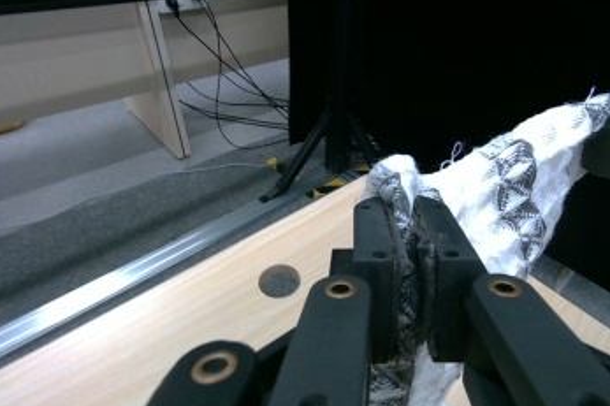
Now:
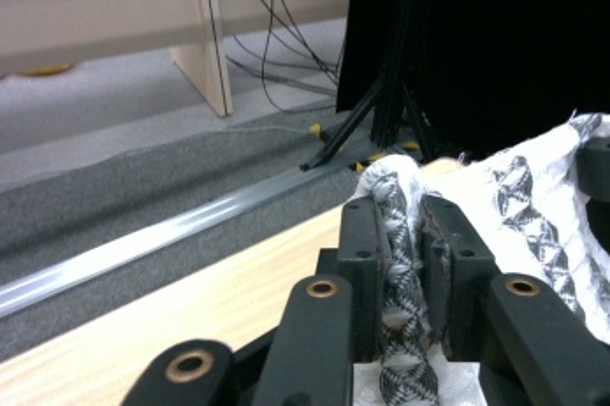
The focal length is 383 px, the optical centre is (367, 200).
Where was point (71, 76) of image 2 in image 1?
[23, 133]
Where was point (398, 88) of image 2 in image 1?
[344, 117]
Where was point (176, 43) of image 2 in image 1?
[130, 93]
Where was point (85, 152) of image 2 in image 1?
[43, 205]
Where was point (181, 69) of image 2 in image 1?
[137, 117]
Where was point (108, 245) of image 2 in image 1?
[72, 293]
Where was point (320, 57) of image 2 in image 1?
[269, 94]
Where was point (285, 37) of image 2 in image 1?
[235, 79]
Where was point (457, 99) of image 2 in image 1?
[398, 122]
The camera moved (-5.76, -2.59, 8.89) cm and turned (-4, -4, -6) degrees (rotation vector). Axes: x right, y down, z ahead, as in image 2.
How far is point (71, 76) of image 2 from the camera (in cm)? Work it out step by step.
Match in image 1: (23, 133)
Lens distortion: small
Without the rotation = (23, 133) rotated by (4, 4, 6) degrees = (73, 77)
Disparity in x = 73 − 71 = 2 px, too small to triangulate
Depth by eye ≈ 167.6 cm
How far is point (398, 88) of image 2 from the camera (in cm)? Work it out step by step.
Match in image 1: (344, 117)
Lens distortion: small
Without the rotation = (344, 117) rotated by (4, 4, 6) degrees = (381, 88)
Disparity in x = 381 − 398 = -17 px
Pixels from centre = 381 − 367 = 14 px
Depth = (focal length × move right − pixels from centre × move ahead) ÷ disparity = (383 × (-5.76) − 14 × 8.89) ÷ (-17) = (-2206.08 − 124.46) ÷ (-17) = -2330.54 ÷ (-17) = 137.1 cm
